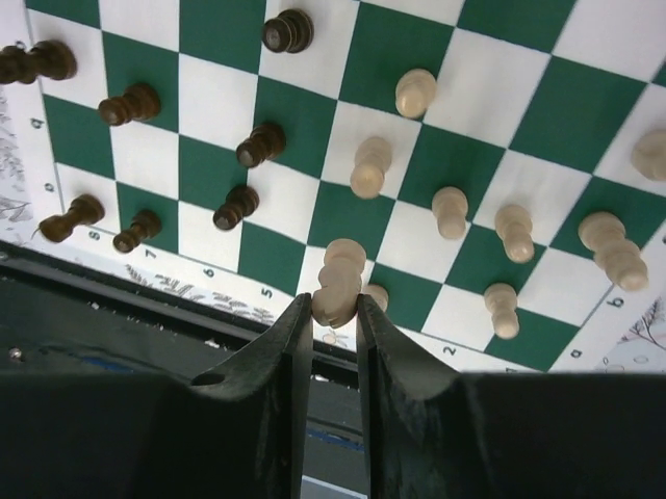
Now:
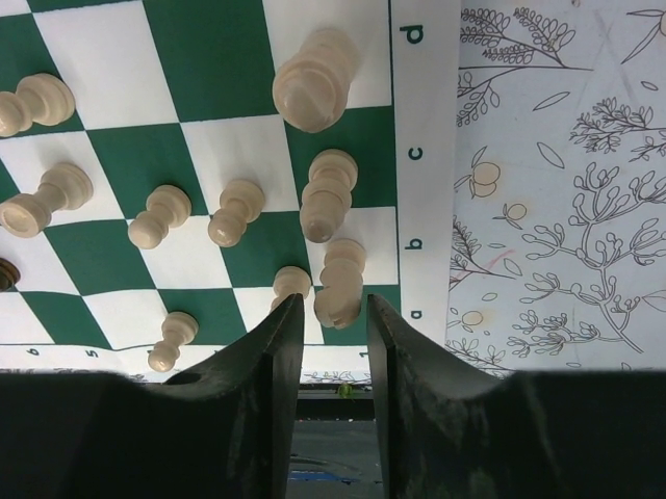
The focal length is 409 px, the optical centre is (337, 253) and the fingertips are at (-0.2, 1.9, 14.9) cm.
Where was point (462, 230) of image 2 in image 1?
[658, 304]
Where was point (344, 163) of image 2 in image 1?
[622, 229]
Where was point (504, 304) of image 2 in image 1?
[648, 369]
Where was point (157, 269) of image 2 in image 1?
[390, 248]
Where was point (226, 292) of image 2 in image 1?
[434, 285]
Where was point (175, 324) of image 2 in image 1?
[373, 295]
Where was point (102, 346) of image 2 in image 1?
[283, 290]
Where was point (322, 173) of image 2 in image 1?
[611, 232]
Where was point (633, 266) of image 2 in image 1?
out of view
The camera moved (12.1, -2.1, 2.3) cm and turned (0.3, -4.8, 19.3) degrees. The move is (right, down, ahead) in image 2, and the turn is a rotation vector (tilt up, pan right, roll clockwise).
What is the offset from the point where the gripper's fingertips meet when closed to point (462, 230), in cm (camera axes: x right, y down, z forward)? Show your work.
Match in image 1: (658, 304)
Lens distortion: small
With the camera's turn undone = (658, 304) rotated by (-0.3, 4.8, -19.3) degrees = (716, 187)
Shift in x = 716 - 462 = 254 px
Pixels from centre = 716 - 337 = 379 px
Depth = (focal length × move right - pixels from centre × move ahead) / shift = (409 × 12.1 - 379 × 2.3) / 254 = (4948.9 - 871.7) / 254 = 4077.2 / 254 = 16.1 cm
Right of the camera = (x - centre x) × depth / focal length = (462 - 337) × 16.1 / 409 = 4.9 cm
Down from the camera = (y - centre y) × depth / focal length = (230 - 253) × 16.1 / 409 = -0.9 cm
Offset = (right, down, depth) - fingertips = (4.9, -0.9, 16.1) - (-0.2, 1.9, 14.9) = (5.1, -2.8, 1.2) cm
Between the fingers? no
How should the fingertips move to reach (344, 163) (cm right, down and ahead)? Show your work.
Match in image 1: (622, 229)
Lens distortion: small
With the camera's turn undone = (622, 229) rotated by (-0.3, 4.8, -19.3) degrees = (649, 125)
Shift in x = 649 - 344 = 305 px
Pixels from centre = 649 - 337 = 312 px
Depth = (focal length × move right - pixels from centre × move ahead) / shift = (409 × 12.1 - 312 × 2.3) / 305 = (4948.9 - 717.6) / 305 = 4231.3 / 305 = 13.9 cm
Right of the camera = (x - centre x) × depth / focal length = (344 - 337) × 13.9 / 409 = 0.2 cm
Down from the camera = (y - centre y) × depth / focal length = (163 - 253) × 13.9 / 409 = -3.1 cm
Offset = (right, down, depth) - fingertips = (0.2, -3.1, 13.9) - (-0.2, 1.9, 14.9) = (0.4, -5.0, -1.0) cm
Between the fingers? no
